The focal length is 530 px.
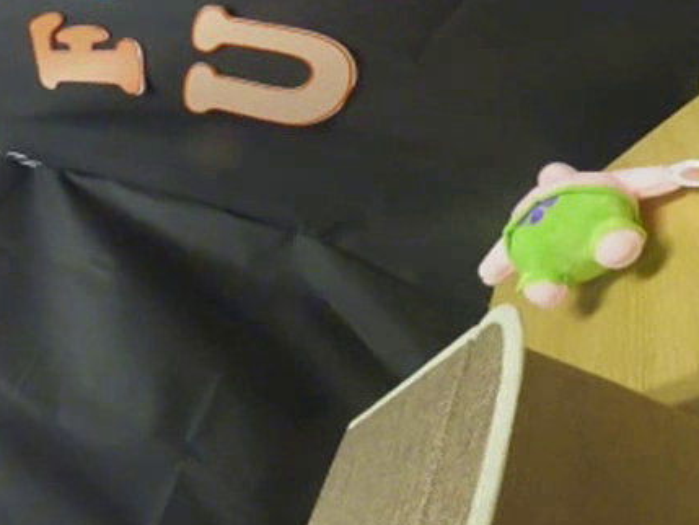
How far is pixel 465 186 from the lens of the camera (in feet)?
2.803

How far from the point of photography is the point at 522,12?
0.573 meters

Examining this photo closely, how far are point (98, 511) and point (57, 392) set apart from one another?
23.2cm

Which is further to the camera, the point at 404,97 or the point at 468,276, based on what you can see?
the point at 468,276

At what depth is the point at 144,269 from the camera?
0.916 meters

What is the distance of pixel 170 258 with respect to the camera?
0.962 m

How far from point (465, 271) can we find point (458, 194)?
0.225 meters

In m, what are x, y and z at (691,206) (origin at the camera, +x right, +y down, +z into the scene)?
(0.270, -0.069, 0.371)

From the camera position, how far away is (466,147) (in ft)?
2.581

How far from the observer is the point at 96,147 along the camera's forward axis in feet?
3.082

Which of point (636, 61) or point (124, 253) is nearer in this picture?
point (636, 61)

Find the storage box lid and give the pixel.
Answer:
[424,494]

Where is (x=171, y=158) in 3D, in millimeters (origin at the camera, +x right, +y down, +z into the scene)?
(-326, -232, 941)

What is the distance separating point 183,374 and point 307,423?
0.238 m

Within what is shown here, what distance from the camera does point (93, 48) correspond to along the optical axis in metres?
0.760

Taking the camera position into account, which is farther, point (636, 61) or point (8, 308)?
point (8, 308)

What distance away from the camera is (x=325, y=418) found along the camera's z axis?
36.14 inches

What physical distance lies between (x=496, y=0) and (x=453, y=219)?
460 millimetres
